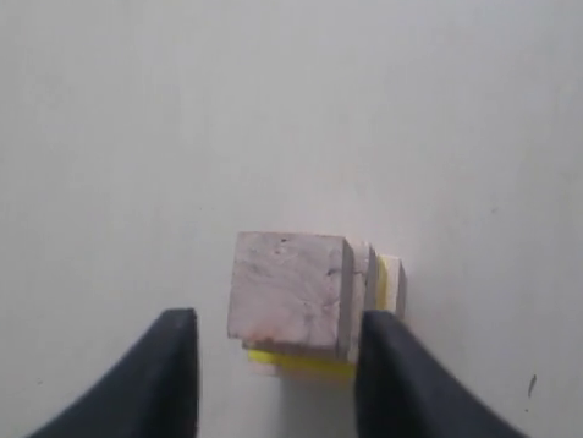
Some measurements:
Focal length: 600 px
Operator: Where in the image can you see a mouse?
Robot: I don't see any mouse in this image.
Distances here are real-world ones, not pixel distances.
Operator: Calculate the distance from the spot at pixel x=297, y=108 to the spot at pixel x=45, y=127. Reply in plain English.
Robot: The estimated distance from the spot at pixel x=45, y=127 to the spot at pixel x=297, y=108 is 22.3 centimeters.
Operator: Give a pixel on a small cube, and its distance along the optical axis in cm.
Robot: x=291, y=288, 21.0 centimeters
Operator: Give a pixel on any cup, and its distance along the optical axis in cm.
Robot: I can't spot any cup.
